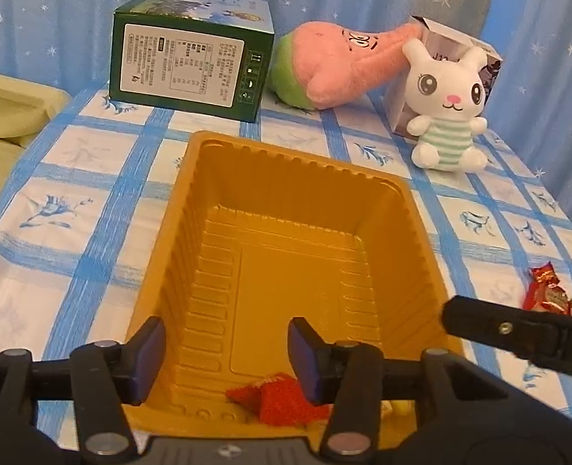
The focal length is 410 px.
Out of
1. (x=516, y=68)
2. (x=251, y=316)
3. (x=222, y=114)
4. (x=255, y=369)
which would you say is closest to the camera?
(x=255, y=369)

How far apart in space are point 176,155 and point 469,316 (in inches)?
13.93

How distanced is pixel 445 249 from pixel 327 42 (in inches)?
13.21

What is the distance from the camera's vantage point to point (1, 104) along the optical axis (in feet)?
2.74

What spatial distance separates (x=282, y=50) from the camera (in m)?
0.58

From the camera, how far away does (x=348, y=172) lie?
1.266ft

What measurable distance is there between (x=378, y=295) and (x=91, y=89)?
46.0cm

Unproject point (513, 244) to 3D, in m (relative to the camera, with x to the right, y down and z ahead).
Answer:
(0.305, 0.016, 0.489)

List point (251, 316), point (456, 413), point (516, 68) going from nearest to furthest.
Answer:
point (456, 413) < point (251, 316) < point (516, 68)

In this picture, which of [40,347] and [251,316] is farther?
[251,316]

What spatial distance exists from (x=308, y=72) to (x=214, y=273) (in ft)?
1.13

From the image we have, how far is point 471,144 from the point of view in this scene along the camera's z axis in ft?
1.78

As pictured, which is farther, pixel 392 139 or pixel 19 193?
pixel 392 139

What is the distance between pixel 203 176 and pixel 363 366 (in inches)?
11.33

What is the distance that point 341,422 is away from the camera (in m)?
0.07

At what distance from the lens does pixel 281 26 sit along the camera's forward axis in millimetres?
773

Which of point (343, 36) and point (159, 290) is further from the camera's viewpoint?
point (343, 36)

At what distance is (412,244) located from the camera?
1.114ft

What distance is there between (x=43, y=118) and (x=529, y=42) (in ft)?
3.71

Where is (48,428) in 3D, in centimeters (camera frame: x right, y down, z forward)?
(-14.1, 12.2, 20.0)

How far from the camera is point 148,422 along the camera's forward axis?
17.0 cm

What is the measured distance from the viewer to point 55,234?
310mm

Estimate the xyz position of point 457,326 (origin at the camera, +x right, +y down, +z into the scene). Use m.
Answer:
(0.084, 0.045, 0.183)
